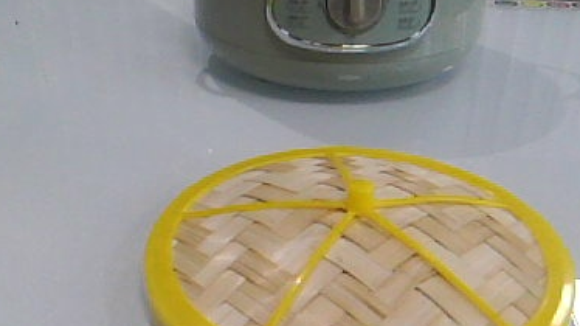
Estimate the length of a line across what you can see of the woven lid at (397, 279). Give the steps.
Physical size: about 21.1 cm
Edge pixels: (148, 239), (569, 308)
Size in the image = sqrt((569 - 148)^2 + (308 - 239)^2) = 427 px
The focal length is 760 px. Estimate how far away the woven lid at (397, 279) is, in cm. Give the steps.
Depth = focal length * physical size / size in the image = 760 * 21.1 / 427 = 37.6 cm
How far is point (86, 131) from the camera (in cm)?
54.8
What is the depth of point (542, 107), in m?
0.609
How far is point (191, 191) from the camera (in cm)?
44.0
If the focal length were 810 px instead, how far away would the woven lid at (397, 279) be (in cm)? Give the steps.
Depth = focal length * physical size / size in the image = 810 * 21.1 / 427 = 40.0 cm
